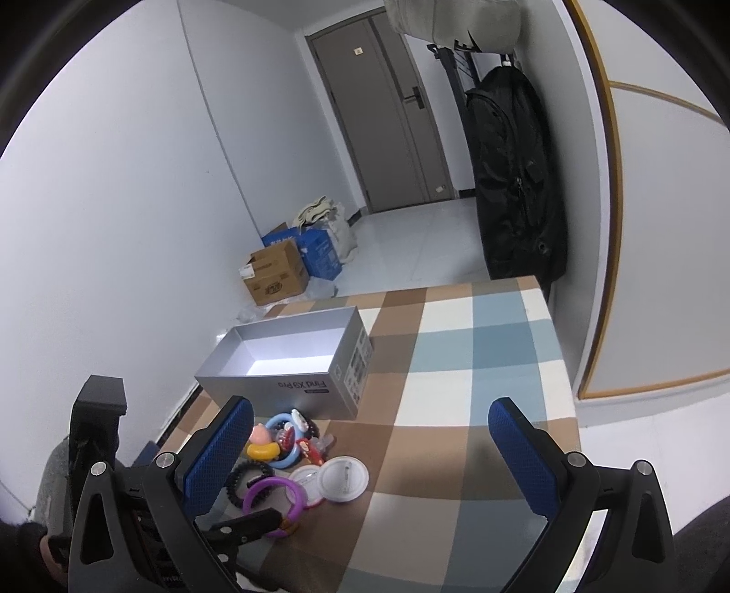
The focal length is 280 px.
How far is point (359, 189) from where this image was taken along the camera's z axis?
97.57 inches

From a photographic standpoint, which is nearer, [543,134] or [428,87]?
[543,134]

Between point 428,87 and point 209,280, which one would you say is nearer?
point 209,280

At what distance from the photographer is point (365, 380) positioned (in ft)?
0.922

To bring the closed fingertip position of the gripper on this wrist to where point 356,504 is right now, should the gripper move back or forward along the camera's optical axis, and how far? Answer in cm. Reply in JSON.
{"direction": "forward", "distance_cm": 4.4}

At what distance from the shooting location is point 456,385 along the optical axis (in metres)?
0.240

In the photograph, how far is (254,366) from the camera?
0.363 meters

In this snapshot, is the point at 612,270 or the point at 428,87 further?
the point at 428,87

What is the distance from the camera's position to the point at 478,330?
289 mm

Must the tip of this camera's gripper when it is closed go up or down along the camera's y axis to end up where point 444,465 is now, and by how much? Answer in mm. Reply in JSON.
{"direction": "down", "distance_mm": 72}

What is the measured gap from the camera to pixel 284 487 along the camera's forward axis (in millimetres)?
198

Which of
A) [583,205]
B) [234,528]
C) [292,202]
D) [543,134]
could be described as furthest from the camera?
[292,202]

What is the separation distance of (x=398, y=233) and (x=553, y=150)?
1.617 metres

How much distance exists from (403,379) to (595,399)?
0.480m

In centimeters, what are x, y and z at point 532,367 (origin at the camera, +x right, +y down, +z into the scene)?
(14.3, 4.6, 22.2)

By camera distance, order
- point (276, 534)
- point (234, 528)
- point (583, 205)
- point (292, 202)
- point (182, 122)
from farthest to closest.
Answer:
point (292, 202) → point (182, 122) → point (583, 205) → point (276, 534) → point (234, 528)

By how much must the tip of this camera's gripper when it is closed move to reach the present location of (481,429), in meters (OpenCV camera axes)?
(0.083, 0.051, 0.065)

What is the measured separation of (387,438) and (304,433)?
0.073 metres

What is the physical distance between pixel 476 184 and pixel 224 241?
1.164 meters

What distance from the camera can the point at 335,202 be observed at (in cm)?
219.7

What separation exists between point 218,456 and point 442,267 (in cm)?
136.3

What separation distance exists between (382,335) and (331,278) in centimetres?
126.3

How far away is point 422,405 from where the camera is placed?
235 millimetres

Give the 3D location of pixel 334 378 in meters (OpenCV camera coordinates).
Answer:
(-0.030, 0.049, 0.219)

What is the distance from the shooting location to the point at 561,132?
11.34 inches

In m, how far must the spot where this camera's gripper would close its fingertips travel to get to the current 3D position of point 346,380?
0.116

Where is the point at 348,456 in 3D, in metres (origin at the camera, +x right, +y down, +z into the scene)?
(-0.020, 0.115, 0.212)
